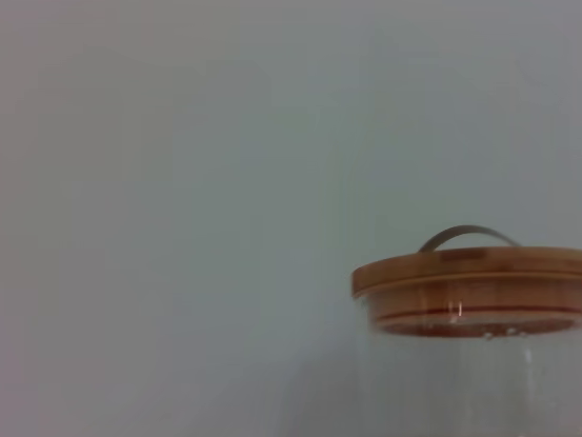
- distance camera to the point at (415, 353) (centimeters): 38.7
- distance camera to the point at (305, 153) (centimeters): 53.6
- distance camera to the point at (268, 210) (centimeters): 52.0
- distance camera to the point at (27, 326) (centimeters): 49.1
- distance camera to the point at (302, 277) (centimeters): 50.5
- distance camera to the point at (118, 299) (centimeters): 49.4
